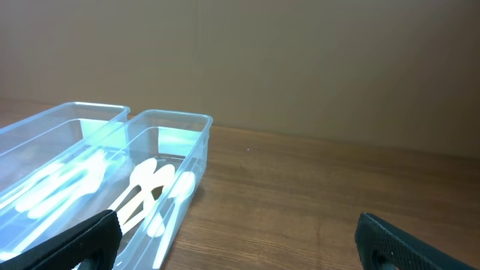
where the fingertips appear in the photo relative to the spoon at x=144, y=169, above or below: below
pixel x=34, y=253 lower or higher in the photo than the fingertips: lower
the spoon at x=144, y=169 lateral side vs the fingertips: left
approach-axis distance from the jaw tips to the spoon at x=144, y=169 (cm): 27.5
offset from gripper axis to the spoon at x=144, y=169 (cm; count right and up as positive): (-15.9, -15.4)
